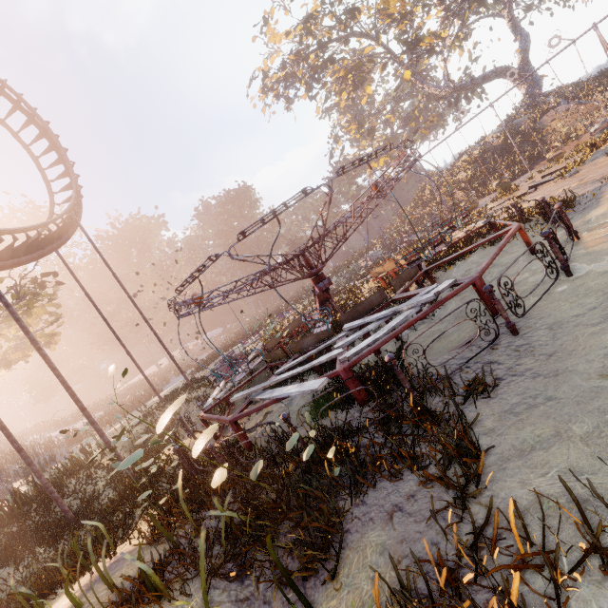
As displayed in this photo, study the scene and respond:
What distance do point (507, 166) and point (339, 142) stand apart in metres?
17.5

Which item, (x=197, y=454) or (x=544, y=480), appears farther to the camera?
(x=197, y=454)

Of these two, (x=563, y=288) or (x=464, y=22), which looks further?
(x=464, y=22)

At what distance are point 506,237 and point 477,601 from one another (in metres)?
7.11

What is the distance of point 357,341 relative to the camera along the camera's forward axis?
10.3 metres

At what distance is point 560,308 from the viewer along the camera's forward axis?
4.95m

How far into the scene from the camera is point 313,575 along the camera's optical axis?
11.6 feet

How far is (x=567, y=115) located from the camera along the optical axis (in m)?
26.0

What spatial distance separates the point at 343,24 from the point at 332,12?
7.19 feet

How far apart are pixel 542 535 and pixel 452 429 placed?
5.86 feet

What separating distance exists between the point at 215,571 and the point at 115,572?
10.2 feet

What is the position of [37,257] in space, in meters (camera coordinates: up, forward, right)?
(2.10, 13.84, -12.13)

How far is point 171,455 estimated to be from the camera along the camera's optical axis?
391 inches

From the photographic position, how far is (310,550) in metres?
3.40

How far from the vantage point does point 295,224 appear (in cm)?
7425

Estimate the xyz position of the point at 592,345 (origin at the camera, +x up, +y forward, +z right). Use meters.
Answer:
(-0.52, 3.83, 3.64)

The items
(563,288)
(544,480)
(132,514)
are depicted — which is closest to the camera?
(544,480)

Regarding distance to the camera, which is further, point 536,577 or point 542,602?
point 536,577

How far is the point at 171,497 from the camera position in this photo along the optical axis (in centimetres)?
771

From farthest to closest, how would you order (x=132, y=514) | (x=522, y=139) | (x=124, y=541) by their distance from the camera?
(x=522, y=139) → (x=132, y=514) → (x=124, y=541)

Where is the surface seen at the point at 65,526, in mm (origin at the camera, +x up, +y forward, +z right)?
(-6887, 9398, -7387)

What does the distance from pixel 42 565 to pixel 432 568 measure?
1140 centimetres

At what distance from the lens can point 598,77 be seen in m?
28.4
